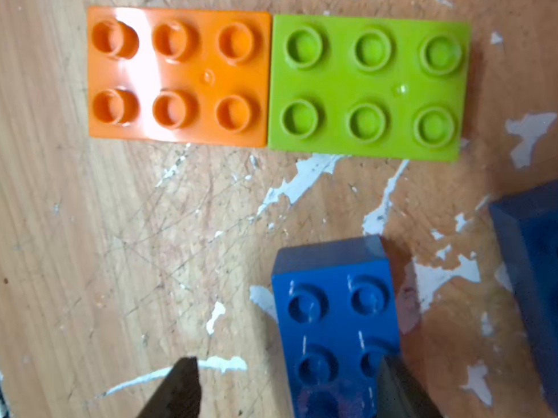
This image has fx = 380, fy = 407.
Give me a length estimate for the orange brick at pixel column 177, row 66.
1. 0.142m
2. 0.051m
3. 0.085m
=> 2.
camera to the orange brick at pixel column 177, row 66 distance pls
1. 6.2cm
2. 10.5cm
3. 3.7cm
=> 2.
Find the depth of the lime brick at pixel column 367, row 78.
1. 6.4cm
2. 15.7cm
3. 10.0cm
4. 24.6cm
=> 3.
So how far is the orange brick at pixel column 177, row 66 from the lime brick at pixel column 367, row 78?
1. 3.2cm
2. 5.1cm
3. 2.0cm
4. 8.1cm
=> 2.
